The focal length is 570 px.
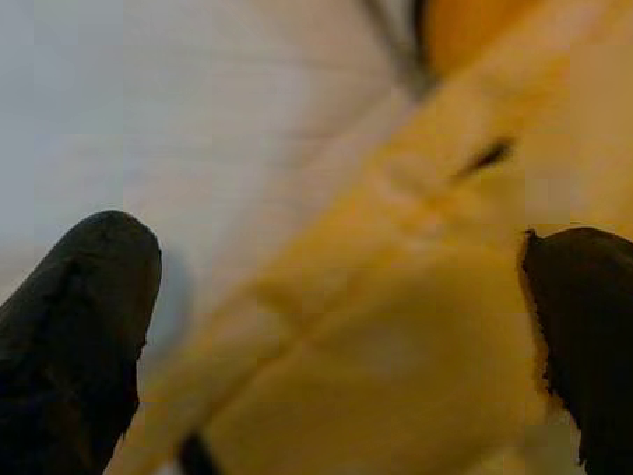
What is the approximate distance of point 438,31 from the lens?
0.428ft

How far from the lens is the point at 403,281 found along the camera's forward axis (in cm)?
10.0

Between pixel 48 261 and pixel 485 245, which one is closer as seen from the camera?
pixel 48 261

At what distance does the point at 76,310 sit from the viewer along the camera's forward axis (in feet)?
0.234

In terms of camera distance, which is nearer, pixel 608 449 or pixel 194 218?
pixel 608 449

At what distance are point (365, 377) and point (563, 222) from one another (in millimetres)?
45

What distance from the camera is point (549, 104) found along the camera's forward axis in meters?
0.107

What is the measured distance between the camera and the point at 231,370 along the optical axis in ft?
0.331

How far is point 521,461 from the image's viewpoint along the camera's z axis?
96 mm

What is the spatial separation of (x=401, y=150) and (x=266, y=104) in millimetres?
50

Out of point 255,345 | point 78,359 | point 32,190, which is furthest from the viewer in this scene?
point 32,190

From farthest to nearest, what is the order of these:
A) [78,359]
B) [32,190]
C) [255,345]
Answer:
[32,190], [255,345], [78,359]

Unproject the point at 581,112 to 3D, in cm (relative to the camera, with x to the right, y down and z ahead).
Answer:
(4.9, -2.3, 10.5)

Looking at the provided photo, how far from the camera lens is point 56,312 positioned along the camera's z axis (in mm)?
69

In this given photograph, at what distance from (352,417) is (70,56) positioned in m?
0.107

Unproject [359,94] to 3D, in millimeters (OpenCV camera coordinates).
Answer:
(12, -39, 152)

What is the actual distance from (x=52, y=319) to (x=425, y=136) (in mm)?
73

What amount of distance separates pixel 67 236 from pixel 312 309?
0.042 m

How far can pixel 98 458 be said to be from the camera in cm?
7.4

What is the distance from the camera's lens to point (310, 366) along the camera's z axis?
97 mm

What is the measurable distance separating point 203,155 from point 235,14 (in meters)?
0.044

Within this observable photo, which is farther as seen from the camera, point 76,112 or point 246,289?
point 76,112

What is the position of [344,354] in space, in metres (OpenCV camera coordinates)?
(0.005, 0.019, 0.097)
